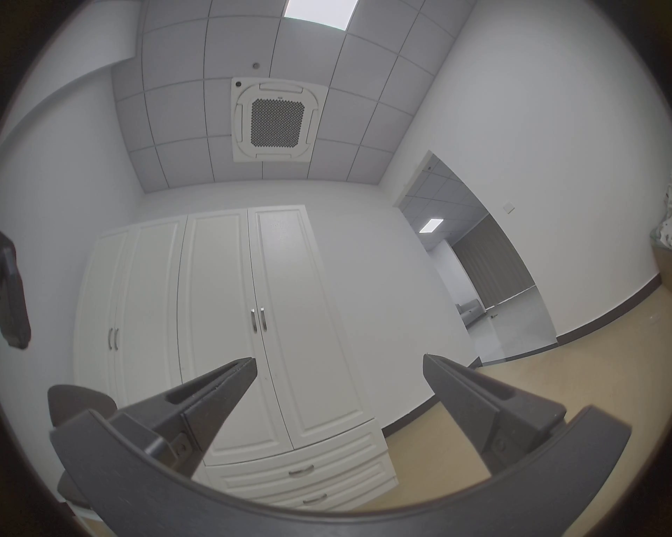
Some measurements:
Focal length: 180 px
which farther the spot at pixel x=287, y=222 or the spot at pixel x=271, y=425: The spot at pixel x=287, y=222.
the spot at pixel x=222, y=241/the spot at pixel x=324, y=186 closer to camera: The spot at pixel x=222, y=241.
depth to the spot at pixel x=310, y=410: 26 inches.
